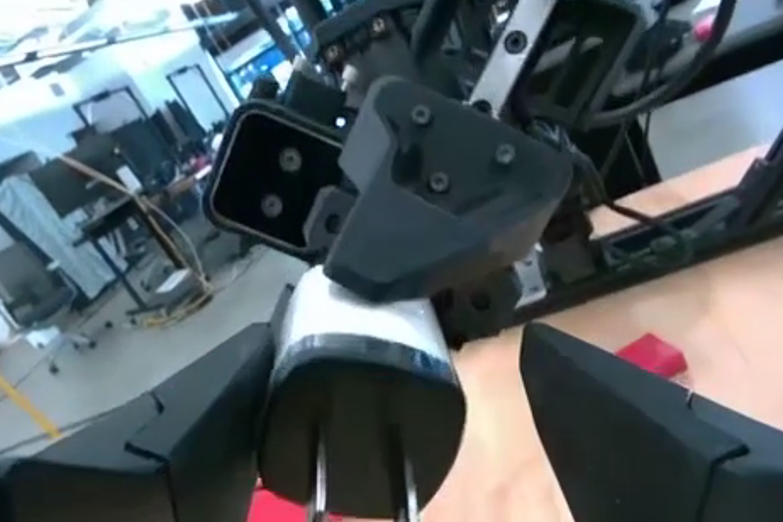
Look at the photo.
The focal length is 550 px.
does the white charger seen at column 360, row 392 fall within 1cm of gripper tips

nope

